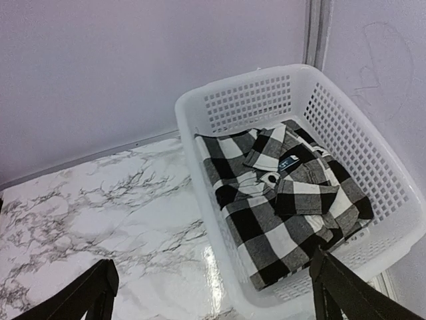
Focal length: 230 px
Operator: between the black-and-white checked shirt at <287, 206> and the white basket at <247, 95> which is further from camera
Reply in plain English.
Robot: That would be the white basket.
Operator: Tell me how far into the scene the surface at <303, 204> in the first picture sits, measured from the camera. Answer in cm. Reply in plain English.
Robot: Around 29.5 centimetres.
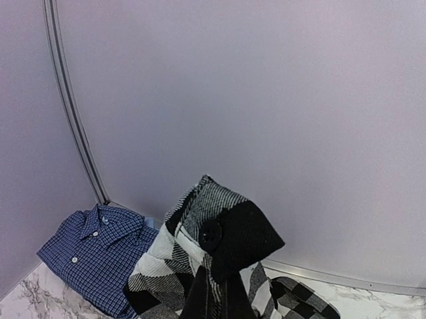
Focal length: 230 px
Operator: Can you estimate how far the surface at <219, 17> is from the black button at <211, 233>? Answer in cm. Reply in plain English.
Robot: Looks like 31.1 centimetres.
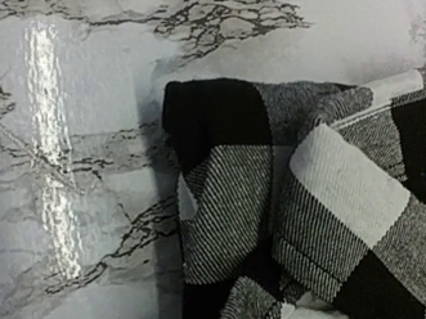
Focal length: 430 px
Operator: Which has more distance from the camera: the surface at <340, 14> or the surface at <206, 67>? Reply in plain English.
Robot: It's the surface at <340, 14>.
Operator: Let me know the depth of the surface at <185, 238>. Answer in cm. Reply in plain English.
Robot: I'd say 12.8 centimetres.
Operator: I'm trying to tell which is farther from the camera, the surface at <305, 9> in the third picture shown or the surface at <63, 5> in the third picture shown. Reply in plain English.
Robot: The surface at <305, 9> in the third picture shown, I'd say.
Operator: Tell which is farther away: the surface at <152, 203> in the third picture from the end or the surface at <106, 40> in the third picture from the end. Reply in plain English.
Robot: It's the surface at <152, 203> in the third picture from the end.
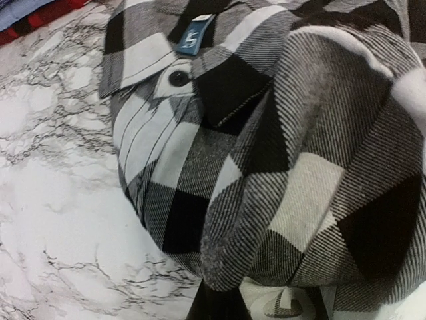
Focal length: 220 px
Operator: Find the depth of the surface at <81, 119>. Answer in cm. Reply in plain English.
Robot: Somewhere near 14.9 centimetres.
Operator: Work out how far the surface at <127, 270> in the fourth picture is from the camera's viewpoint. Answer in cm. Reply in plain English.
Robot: Its depth is about 13.6 centimetres.
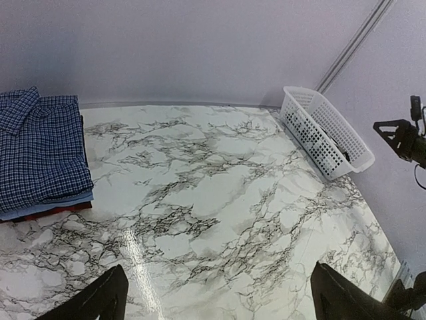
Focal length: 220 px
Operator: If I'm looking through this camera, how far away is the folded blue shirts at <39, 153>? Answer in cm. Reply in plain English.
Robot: I'd estimate 25.5 centimetres.
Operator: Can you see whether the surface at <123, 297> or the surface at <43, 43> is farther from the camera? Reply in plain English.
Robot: The surface at <43, 43>.
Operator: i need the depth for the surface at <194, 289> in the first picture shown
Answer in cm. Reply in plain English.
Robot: Roughly 28.6 centimetres from the viewpoint.
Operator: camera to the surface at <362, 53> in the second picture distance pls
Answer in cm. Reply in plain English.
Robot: I'd say 22.1 centimetres.
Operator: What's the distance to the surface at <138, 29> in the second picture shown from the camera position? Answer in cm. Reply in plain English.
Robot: Roughly 36.2 centimetres.
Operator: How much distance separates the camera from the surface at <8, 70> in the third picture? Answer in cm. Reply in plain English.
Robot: About 12.3 centimetres.
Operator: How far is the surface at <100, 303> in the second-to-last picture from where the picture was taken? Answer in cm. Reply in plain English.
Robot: Roughly 13.2 centimetres from the viewpoint.
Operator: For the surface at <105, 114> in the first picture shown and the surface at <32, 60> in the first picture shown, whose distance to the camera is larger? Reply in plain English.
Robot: The surface at <105, 114> in the first picture shown, it's more distant.
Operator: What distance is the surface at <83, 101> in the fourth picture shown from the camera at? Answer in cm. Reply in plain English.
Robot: I'd estimate 15.1 centimetres.
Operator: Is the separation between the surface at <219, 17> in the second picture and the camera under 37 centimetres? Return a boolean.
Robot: True
